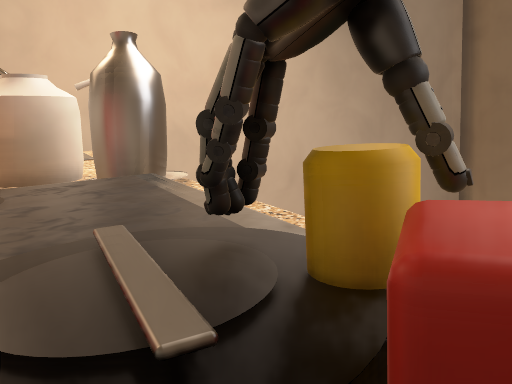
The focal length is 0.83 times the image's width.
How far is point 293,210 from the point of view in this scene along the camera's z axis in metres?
3.321

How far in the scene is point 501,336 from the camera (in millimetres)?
62

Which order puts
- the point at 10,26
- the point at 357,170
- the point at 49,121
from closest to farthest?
the point at 357,170 < the point at 49,121 < the point at 10,26

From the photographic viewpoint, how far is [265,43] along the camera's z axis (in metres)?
0.170

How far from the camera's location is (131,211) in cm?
32.8

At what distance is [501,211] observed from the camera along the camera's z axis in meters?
0.093

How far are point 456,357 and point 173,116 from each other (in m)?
2.859

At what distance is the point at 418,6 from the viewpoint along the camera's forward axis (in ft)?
11.889

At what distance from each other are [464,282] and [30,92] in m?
0.864

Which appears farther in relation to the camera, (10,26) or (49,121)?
(10,26)

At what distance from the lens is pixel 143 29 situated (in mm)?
2666

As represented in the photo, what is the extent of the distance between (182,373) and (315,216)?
0.075 metres

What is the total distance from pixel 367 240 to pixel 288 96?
312.1 cm

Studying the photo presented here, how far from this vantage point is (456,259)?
2.62 inches

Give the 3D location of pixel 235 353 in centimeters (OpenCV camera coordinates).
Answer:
(-0.6, 4.3, 11.5)

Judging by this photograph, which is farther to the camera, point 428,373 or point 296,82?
point 296,82

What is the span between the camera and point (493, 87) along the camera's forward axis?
381.5cm

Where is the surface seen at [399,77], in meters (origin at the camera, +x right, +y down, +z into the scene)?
(0.059, -0.047, 0.177)

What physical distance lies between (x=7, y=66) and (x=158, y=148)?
2.172 m

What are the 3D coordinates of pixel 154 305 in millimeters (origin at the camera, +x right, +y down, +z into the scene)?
(-29, 32, 122)

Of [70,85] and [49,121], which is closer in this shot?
[49,121]

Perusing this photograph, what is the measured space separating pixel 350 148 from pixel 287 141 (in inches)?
121.66

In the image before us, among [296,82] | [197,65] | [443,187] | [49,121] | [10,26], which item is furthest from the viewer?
[296,82]
